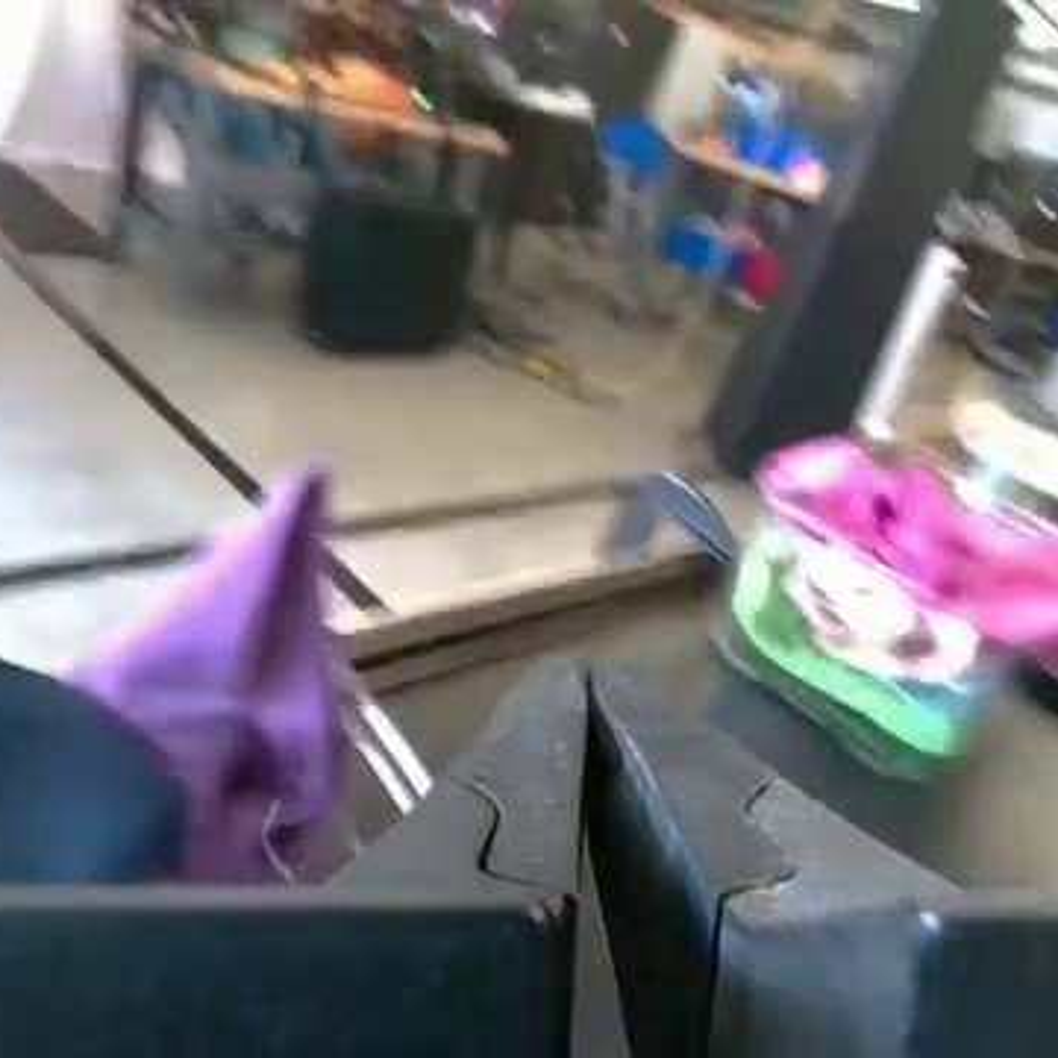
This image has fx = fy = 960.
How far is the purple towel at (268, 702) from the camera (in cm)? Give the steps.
Real size ≈ 8.2 cm
Edge pixels: (191, 565), (332, 816)
Size in pixels = √((332 − 191)² + (816 − 565)²) = 288 px
Distance from the camera = focal length × real size / size in pixels = 960 × 8.2 / 288 = 27.3 cm
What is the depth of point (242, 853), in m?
0.259
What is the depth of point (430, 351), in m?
3.939
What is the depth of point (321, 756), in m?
0.269
